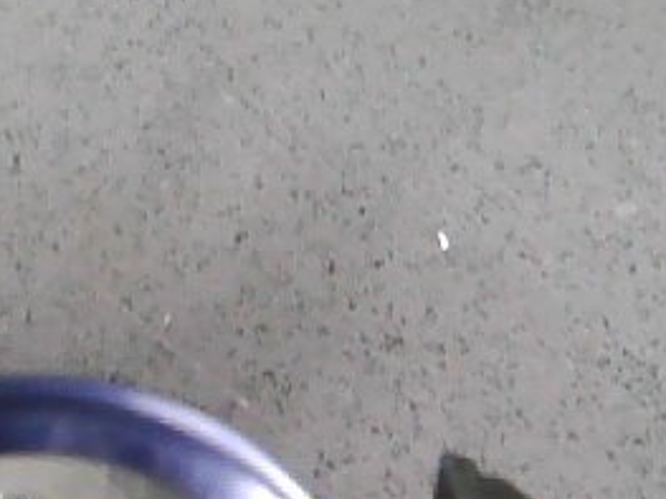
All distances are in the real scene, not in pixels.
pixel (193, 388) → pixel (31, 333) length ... 4.8 centimeters
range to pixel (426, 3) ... 41.2 centimeters
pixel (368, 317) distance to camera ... 36.4 centimeters
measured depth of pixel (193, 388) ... 34.6 centimeters
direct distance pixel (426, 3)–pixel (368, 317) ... 11.2 centimeters
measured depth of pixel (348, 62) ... 39.8 centimeters
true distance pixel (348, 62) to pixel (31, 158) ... 10.5 centimeters
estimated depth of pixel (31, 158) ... 36.4 centimeters
